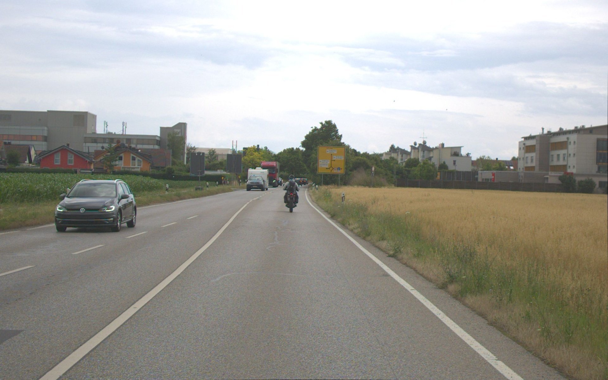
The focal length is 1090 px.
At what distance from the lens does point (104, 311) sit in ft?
40.7

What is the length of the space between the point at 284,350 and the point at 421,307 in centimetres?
416

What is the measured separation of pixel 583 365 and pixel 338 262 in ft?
40.9

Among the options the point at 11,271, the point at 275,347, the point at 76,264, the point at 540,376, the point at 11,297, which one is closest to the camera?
the point at 540,376

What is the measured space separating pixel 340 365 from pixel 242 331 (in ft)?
7.08

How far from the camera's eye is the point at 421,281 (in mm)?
17680

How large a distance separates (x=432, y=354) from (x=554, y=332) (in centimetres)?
145

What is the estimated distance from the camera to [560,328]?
10829 mm

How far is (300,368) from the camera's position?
910 centimetres

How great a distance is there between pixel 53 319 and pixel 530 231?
11.6m

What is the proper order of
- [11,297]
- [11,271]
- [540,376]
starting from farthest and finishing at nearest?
[11,271] → [11,297] → [540,376]

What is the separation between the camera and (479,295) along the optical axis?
47.0 ft

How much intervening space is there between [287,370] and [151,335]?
2243 millimetres

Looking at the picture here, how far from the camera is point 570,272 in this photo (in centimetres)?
1459

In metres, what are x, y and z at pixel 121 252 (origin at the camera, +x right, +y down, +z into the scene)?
(-3.73, 1.36, 22.35)

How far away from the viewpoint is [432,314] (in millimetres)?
13065

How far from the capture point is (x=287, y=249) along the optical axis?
2513 cm

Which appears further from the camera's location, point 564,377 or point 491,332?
point 491,332

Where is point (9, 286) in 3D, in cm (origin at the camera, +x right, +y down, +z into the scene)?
(-416, 141, 1544)

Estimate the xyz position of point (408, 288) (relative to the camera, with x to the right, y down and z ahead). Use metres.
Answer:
(1.60, 1.52, 16.24)

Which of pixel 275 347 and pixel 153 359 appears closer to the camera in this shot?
pixel 153 359

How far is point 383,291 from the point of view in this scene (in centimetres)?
1573

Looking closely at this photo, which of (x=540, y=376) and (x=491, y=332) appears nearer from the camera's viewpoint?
(x=540, y=376)
